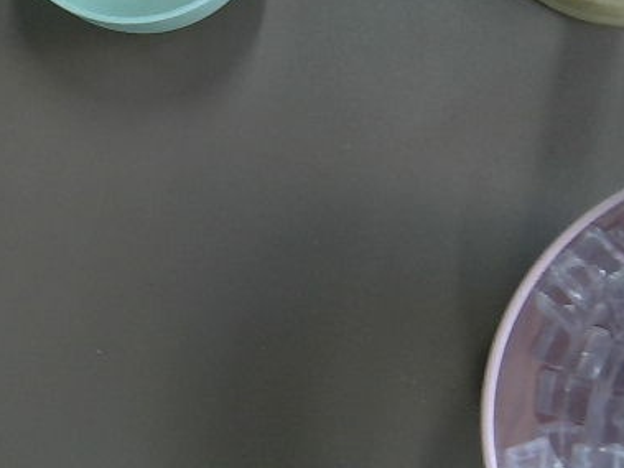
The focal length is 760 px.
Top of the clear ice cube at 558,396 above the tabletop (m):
0.042
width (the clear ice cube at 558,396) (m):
0.028
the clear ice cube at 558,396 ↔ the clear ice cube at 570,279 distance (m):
0.060
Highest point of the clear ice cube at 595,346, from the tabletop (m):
0.044
